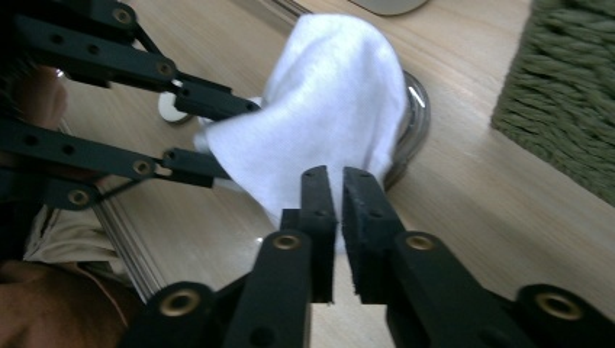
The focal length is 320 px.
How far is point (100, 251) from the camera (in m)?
0.249
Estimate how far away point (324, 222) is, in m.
0.072
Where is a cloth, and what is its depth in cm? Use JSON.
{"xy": [327, 119], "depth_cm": 9.9}
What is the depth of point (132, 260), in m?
0.213
